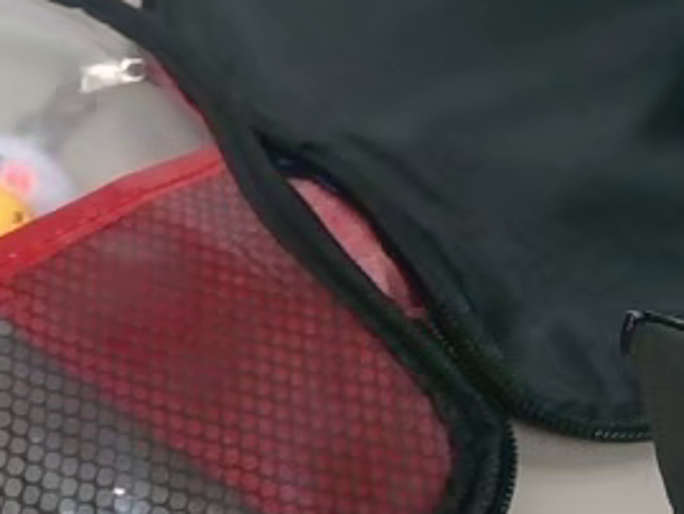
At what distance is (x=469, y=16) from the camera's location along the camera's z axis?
30.8 centimetres

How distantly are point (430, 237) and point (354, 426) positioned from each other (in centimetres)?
5.8

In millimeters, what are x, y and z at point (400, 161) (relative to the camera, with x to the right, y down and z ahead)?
(14, -25, 263)

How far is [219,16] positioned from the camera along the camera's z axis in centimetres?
30.5

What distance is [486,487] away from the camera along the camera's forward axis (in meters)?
0.195

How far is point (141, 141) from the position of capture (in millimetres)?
282

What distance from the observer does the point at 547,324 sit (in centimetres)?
22.9

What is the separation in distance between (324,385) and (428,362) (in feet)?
0.074

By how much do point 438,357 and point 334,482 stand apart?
3.7 cm

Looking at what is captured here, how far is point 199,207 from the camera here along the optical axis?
9.08 inches

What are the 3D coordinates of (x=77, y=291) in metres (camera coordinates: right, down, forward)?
(-0.056, 0.007, 0.208)

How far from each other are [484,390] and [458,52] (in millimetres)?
118

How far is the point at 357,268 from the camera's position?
0.225 m

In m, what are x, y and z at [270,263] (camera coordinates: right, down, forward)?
(-0.016, 0.001, 0.225)

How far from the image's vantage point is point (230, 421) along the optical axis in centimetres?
20.0

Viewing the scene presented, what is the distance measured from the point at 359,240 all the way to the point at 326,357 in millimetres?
36

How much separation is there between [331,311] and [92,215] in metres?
0.058

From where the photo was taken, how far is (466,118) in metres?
0.276
